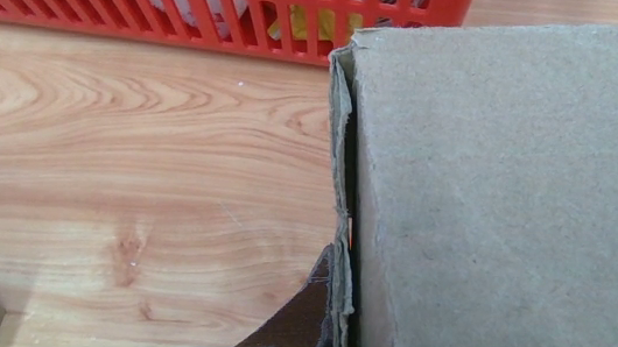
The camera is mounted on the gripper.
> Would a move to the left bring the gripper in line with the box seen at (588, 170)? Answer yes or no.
no
